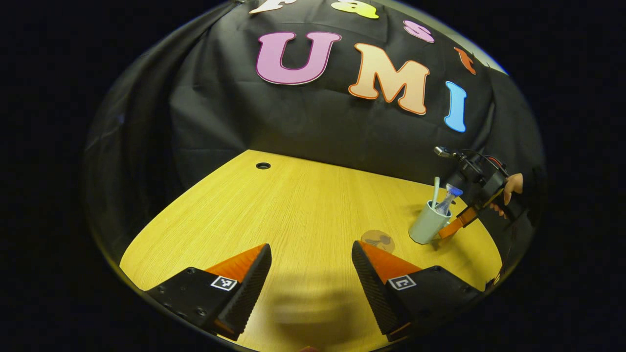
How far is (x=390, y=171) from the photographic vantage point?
2.047ft

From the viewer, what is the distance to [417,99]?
43.1 cm

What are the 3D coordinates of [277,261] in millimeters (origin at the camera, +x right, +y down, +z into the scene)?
(-58, 152, 219)

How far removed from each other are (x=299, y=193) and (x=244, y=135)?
38.3 centimetres

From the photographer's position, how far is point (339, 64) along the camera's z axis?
401 mm

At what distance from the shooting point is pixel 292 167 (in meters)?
0.549

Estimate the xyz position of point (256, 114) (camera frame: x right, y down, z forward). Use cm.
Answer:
(-22.0, -28.3, 52.8)

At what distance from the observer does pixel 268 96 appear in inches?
19.15

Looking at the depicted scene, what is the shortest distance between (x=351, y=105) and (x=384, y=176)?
0.362 m

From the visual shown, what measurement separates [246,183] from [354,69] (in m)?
0.558

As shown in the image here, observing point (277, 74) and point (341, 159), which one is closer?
point (277, 74)

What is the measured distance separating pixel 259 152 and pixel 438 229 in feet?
2.244

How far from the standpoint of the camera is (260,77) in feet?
1.442

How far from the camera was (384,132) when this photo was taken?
531 millimetres

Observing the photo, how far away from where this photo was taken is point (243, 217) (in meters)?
0.293

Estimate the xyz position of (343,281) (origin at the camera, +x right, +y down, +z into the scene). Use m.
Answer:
(0.048, 0.188, 0.198)

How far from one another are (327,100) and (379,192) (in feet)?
1.339

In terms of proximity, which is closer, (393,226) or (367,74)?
(393,226)

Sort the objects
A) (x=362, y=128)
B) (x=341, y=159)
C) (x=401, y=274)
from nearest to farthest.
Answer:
(x=401, y=274) → (x=362, y=128) → (x=341, y=159)

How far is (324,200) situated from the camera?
0.406m

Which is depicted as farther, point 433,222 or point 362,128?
point 362,128

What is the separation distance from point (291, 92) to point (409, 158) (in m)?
0.556

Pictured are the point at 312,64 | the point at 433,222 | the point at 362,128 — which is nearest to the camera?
the point at 433,222
